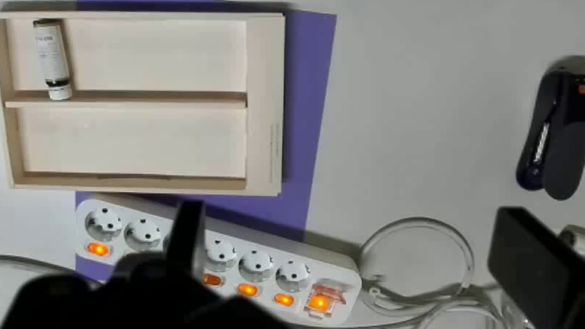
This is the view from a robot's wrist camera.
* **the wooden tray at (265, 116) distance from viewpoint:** 54.0 cm
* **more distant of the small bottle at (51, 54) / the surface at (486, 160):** the surface at (486, 160)
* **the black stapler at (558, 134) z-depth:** 53.6 cm
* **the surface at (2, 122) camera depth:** 51.2 cm
